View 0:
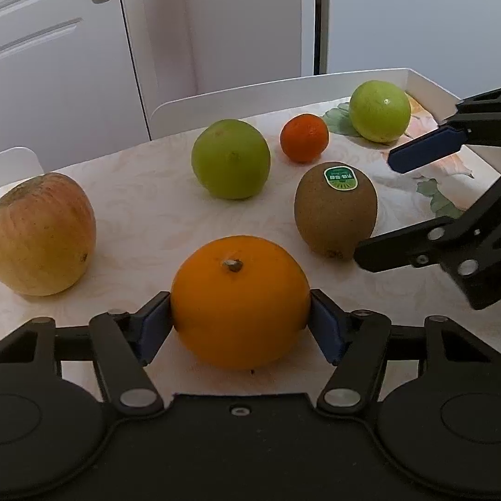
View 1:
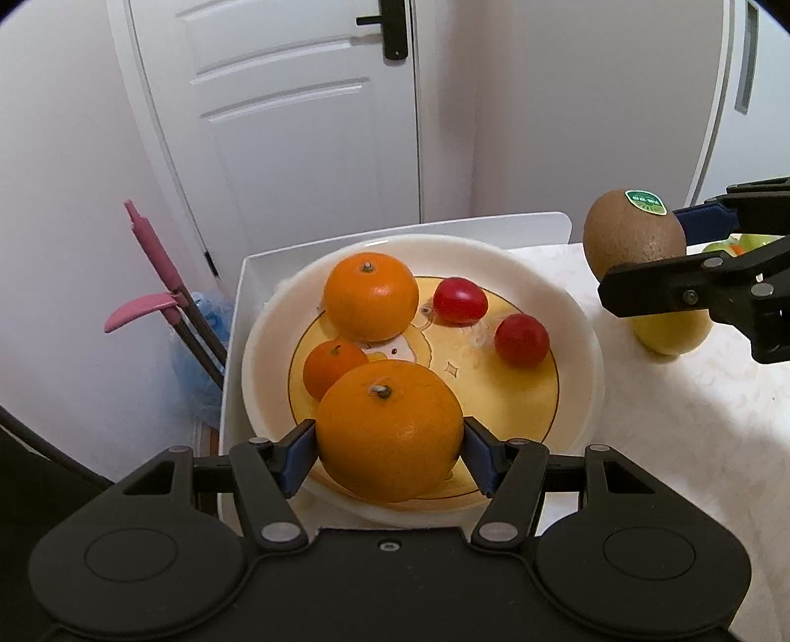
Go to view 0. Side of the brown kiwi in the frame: right.
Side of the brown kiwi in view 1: right.
